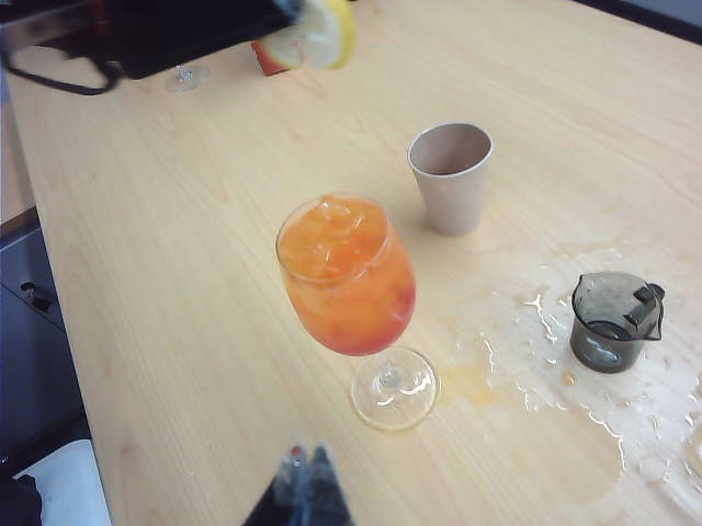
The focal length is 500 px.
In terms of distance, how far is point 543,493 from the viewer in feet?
1.15

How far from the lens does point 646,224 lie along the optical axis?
0.47m

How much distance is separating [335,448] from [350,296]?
19.7 centimetres

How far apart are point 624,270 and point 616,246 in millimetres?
28

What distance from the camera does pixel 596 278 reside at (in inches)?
14.93

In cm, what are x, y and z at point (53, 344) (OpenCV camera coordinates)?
(-69.4, 19.0, 114.3)

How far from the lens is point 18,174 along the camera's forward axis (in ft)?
3.25

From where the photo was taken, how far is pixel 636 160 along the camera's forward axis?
1.708ft

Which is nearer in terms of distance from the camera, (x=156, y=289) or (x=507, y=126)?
(x=156, y=289)

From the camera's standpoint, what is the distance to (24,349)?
111.0 centimetres

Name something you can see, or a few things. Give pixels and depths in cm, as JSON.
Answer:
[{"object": "lemon slice", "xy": [319, 33], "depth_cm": 22.9}, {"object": "goblet", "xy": [348, 275], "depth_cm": 25.4}, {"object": "paper cup", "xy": [450, 176], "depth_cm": 43.2}]

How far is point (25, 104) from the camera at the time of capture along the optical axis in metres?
0.93

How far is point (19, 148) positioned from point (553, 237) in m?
1.05

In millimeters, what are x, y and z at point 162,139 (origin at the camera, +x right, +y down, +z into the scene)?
(-290, -182, 746)

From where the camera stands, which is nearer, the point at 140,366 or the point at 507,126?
the point at 140,366

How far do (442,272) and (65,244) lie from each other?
484 mm

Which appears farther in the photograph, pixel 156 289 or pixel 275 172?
pixel 275 172

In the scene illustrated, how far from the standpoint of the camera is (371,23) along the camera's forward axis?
825 millimetres
